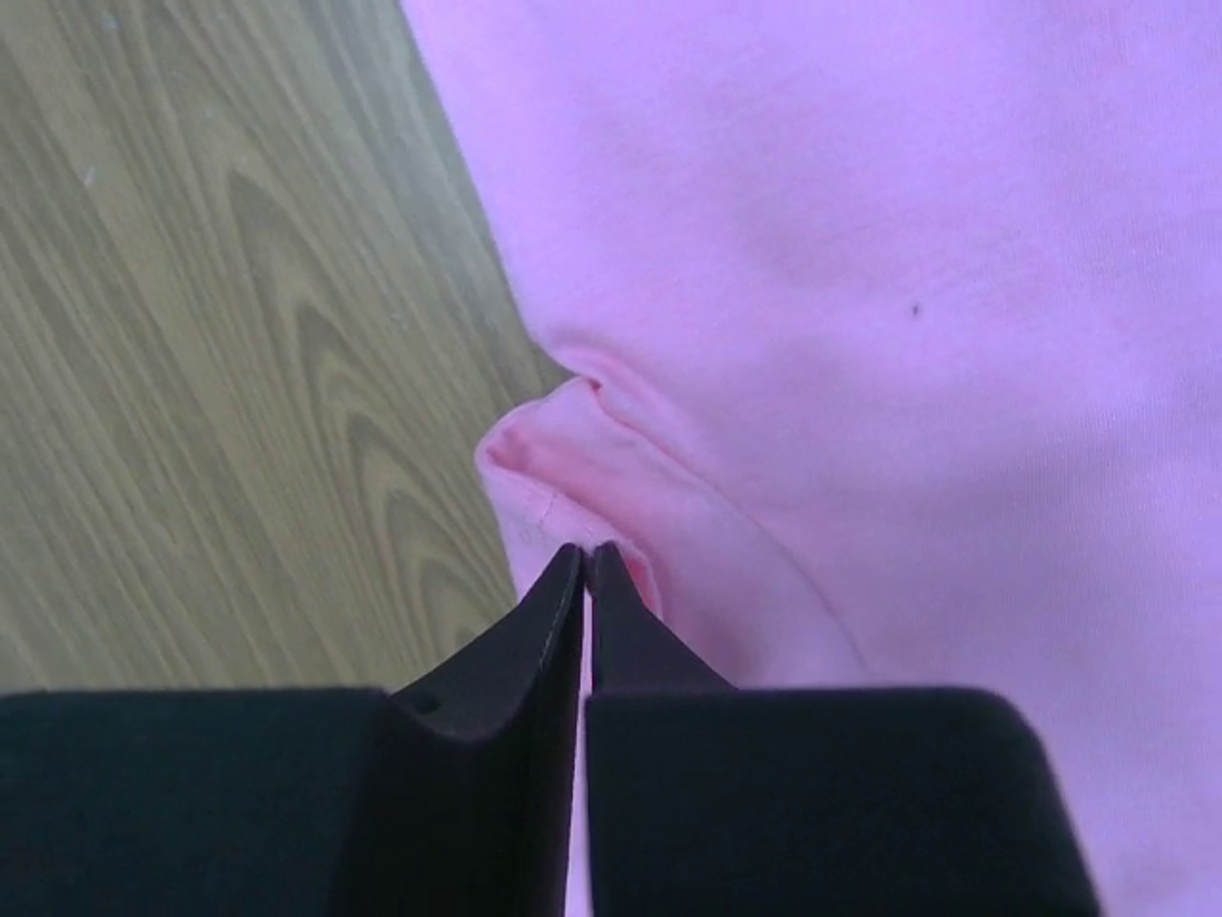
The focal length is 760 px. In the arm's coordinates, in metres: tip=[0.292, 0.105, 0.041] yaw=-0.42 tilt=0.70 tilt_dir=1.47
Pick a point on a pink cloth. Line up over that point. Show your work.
Pink cloth: pixel (867, 266)
Going straight down, the gripper lands at: (615, 530)
Error right in the picture ≈ 0.050 m
Error up in the picture ≈ 0.056 m
Picture right, in the arm's axes = (cos(yaw), sin(yaw)) = (cos(-0.42), sin(-0.42)) = (0.913, -0.408)
Picture up, in the arm's axes = (-sin(yaw), cos(yaw)) = (0.408, 0.913)
Move = error right × picture right + error up × picture up = 0.050 × (0.913, -0.408) + 0.056 × (0.408, 0.913) = (0.068, 0.031) m
Goal = tip + move = (0.292, 0.105) + (0.068, 0.031) = (0.360, 0.136) m
Length of the move = √(0.068² + 0.031²) = 0.075 m
Lined up already (within 0.02 m)? 0.075 ≥ 0.02, so no
